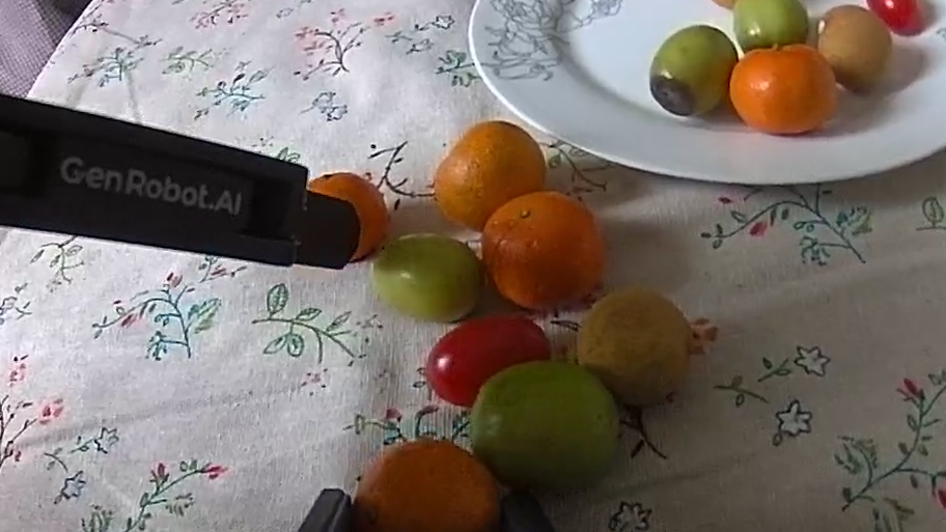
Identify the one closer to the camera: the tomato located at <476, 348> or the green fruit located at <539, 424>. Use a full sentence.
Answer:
Of the tomato located at <476, 348> and the green fruit located at <539, 424>, nearest the camera position is the green fruit.
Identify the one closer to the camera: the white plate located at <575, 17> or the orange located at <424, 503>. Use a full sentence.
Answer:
Of the white plate located at <575, 17> and the orange located at <424, 503>, nearest the camera position is the orange.
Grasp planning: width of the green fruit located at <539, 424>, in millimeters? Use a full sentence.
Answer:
The width across the green fruit located at <539, 424> works out to 32mm.
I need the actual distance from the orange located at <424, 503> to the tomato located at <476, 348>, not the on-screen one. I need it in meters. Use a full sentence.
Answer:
A straight line from the orange located at <424, 503> to the tomato located at <476, 348> would be 0.061m long.
